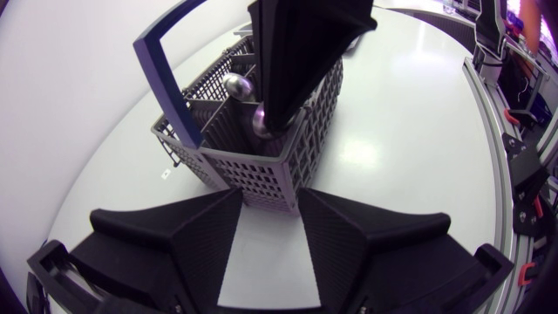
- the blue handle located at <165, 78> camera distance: 10.2 centimeters
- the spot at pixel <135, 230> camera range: 3.5 centimeters
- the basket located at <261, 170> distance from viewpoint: 14.1 centimeters
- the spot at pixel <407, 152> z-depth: 22.1 centimeters
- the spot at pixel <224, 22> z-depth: 76.1 centimeters
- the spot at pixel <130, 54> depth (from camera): 46.6 centimeters
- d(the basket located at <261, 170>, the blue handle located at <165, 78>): 9.0 centimeters
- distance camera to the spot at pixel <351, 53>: 40.9 centimeters
